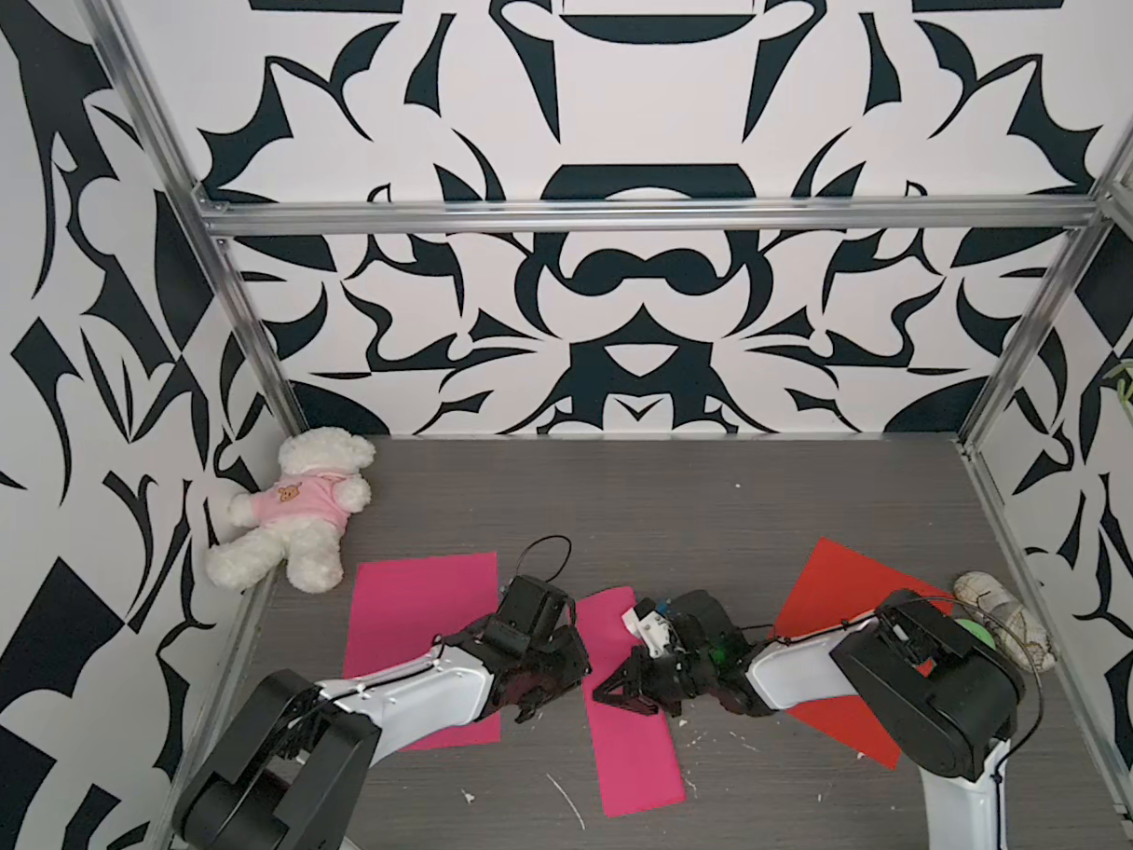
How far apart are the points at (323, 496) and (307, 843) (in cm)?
67.8
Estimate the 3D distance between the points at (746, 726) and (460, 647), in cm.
42.9
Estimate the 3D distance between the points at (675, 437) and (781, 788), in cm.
63.5
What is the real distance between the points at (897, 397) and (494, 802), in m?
0.920
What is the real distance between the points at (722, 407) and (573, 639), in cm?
56.2
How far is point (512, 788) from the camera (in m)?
0.858
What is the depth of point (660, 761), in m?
0.868
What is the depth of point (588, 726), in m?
0.901
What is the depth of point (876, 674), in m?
0.543
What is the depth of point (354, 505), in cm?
103.4
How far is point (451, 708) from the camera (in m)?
0.606
